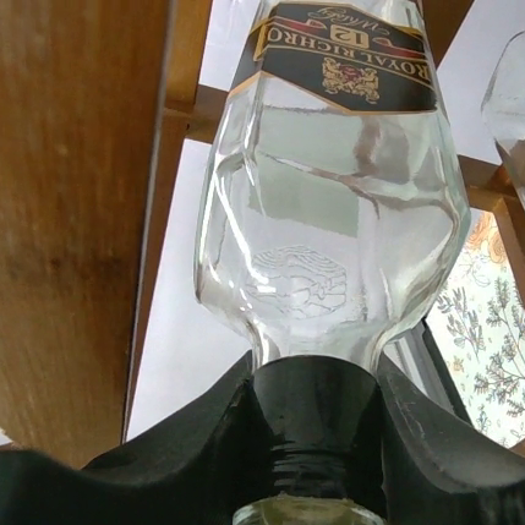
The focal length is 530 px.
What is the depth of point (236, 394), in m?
0.109
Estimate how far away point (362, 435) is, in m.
0.103
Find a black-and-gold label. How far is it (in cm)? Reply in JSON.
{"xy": [333, 49], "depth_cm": 13.1}
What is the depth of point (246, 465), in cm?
10.2
